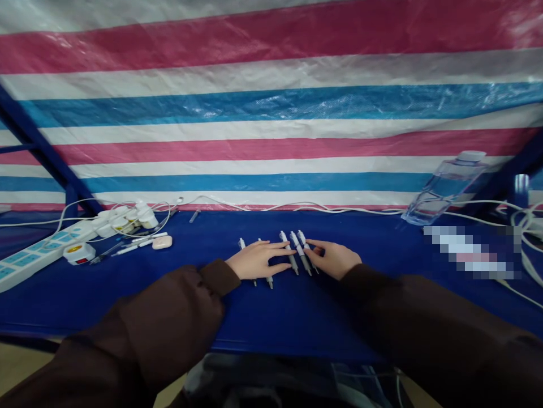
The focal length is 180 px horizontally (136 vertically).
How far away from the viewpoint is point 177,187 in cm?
55.2

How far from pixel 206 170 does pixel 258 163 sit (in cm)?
15.8

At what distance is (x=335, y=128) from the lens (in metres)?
0.442

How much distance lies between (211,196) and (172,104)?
33.6cm

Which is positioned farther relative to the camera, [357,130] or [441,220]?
[441,220]

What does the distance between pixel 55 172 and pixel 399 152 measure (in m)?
0.930

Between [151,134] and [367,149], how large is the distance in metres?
0.572

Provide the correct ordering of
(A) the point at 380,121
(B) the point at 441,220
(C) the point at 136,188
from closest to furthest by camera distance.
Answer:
(A) the point at 380,121 < (C) the point at 136,188 < (B) the point at 441,220

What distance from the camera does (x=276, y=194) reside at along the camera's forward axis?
59.1cm

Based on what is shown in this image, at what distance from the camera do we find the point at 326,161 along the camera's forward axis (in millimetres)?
526

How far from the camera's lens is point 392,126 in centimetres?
44.2

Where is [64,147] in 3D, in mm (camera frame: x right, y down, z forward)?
(-549, -199, 392)

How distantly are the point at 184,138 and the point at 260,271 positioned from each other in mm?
467

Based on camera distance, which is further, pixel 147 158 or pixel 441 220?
pixel 441 220

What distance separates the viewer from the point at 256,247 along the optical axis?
1.125 ft

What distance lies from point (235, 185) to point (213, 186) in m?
0.075

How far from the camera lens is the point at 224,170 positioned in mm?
514

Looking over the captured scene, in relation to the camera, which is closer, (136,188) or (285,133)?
(285,133)

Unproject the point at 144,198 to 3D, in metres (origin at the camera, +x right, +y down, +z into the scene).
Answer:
(-0.438, -0.025, 0.554)

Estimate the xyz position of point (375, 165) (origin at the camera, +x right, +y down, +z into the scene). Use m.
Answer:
(0.274, -0.138, 0.530)

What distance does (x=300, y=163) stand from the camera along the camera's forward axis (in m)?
0.521

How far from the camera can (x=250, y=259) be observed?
318mm

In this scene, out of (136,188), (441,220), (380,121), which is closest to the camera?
(380,121)
